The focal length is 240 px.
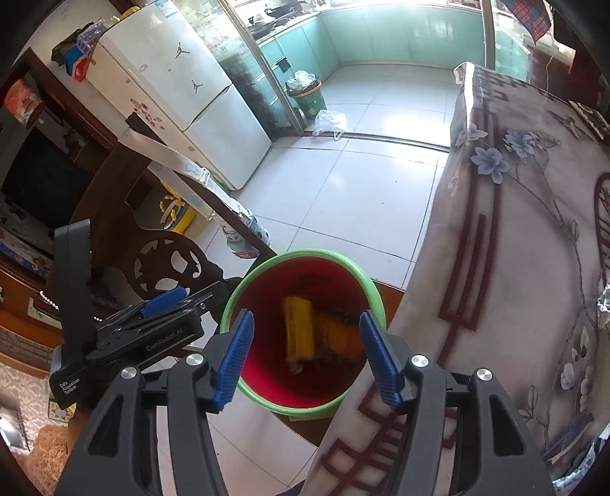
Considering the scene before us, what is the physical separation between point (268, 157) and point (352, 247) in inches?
39.53

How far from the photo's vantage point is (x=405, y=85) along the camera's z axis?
1473 mm

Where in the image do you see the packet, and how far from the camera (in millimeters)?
[299,334], 417 millimeters

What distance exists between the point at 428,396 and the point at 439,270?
0.174 meters

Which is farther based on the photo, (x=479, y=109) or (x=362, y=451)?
(x=479, y=109)

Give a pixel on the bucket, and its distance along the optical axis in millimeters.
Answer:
(305,406), 270 millimeters

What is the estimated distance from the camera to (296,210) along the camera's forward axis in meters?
1.288

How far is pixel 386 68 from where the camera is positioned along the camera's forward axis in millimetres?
1696

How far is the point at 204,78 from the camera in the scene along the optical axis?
970mm

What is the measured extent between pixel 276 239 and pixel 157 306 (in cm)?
106.4

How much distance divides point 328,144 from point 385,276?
3.201 ft

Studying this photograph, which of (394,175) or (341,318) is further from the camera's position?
(394,175)

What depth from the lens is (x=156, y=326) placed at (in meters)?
0.119

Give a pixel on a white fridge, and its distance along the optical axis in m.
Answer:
[183,95], 0.925 m

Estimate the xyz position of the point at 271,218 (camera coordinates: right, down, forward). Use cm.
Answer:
(-19.8, -22.6, 133.4)

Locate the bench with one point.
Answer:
(515, 267)

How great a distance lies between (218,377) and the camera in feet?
0.228

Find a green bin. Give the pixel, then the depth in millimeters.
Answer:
[307,101], 1485 millimeters

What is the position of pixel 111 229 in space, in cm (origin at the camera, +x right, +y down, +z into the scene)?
(-36.0, -5.1, 32.2)

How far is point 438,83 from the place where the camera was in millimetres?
1359

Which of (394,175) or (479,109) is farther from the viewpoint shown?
(394,175)

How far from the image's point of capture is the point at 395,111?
1.358 m

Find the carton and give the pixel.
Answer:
(337, 338)
